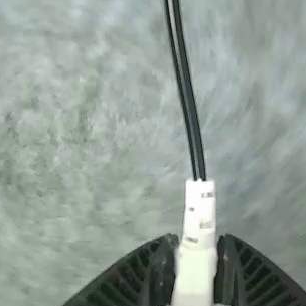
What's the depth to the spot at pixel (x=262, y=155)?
5.8 inches

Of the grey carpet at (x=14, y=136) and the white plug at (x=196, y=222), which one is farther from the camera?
The grey carpet

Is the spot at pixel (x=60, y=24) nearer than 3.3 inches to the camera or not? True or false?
False

